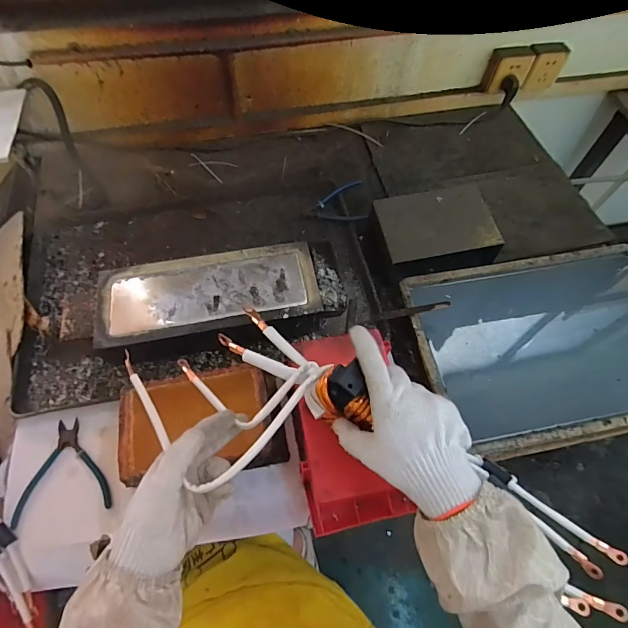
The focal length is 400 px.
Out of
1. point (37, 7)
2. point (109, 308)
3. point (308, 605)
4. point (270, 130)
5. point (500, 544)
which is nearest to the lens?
point (500, 544)

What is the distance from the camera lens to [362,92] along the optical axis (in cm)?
93.5

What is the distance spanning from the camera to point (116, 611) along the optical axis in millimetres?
311

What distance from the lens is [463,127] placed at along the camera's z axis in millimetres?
982

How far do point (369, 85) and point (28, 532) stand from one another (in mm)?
1051

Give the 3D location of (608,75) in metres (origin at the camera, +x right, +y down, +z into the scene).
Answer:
(0.777, -0.630, 1.045)

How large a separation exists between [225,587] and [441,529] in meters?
0.352

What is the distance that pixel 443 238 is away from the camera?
27.87 inches

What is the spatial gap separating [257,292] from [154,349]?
7.73 inches

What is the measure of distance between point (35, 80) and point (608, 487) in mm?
1870

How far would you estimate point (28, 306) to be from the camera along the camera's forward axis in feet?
2.134

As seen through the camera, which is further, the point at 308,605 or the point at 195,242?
the point at 195,242

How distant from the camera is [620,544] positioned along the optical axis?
114.9cm

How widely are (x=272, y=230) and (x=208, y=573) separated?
1.883ft

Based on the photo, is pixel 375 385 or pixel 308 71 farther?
pixel 308 71

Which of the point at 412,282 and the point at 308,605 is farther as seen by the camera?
the point at 412,282

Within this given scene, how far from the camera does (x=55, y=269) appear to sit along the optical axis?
735 mm

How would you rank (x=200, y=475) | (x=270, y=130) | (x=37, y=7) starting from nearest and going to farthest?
1. (x=200, y=475)
2. (x=37, y=7)
3. (x=270, y=130)

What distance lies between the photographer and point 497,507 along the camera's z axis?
1.060 feet

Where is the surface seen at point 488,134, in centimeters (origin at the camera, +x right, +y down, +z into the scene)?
(42.3, -43.7, 96.3)

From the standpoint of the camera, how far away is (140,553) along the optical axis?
13.05 inches

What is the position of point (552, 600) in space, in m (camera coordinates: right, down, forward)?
(0.195, 0.234, 0.324)

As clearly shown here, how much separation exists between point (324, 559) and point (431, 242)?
1.082 m
